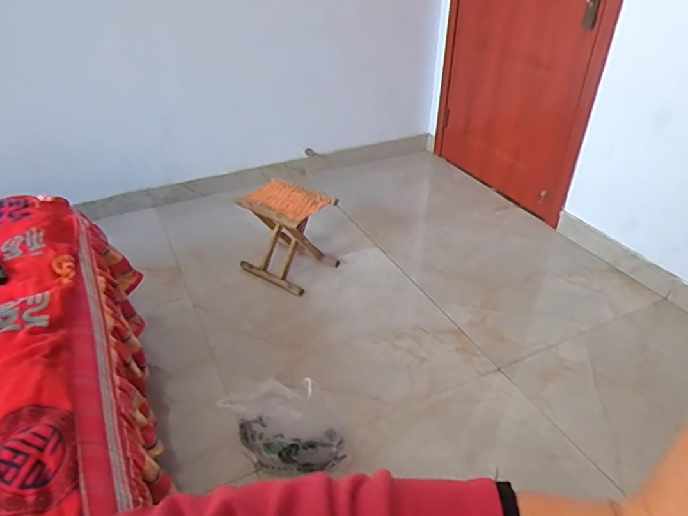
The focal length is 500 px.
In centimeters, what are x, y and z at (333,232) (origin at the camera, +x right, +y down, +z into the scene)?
(-4.2, -10.2, 201.8)

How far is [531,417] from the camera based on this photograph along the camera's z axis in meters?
1.383

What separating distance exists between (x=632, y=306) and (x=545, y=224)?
47.3 centimetres

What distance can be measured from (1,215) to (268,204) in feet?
2.437

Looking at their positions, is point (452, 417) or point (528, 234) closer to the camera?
point (452, 417)

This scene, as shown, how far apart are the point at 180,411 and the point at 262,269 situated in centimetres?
57.9

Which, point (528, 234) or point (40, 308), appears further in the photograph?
point (528, 234)

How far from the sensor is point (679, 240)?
1.737 m

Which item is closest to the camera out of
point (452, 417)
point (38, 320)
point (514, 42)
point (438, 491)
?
point (438, 491)

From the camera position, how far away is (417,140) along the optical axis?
2.541 m

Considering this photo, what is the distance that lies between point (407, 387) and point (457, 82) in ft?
5.115

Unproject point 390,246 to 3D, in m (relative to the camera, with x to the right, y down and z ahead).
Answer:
(0.182, -0.046, 1.947)

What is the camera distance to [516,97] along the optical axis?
2.072 m

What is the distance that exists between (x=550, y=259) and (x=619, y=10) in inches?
35.18

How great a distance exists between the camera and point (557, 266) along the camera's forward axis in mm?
1975

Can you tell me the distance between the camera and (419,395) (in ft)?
4.717

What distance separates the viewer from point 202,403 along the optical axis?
1392mm

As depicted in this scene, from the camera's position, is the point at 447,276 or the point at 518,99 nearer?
the point at 447,276

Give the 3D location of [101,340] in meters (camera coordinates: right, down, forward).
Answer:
(-0.505, 0.172, 1.044)

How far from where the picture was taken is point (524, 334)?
167.6 cm

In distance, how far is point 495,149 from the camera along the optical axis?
2210mm

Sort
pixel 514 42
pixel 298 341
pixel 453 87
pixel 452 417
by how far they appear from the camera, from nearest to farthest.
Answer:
pixel 452 417 → pixel 298 341 → pixel 514 42 → pixel 453 87

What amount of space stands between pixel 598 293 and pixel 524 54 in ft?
3.196
